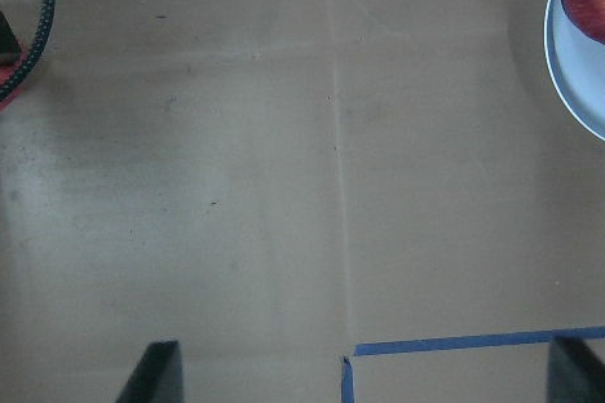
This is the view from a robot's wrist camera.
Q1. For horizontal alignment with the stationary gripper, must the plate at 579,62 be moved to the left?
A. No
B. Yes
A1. B. Yes

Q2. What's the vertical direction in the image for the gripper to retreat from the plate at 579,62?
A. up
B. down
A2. B. down

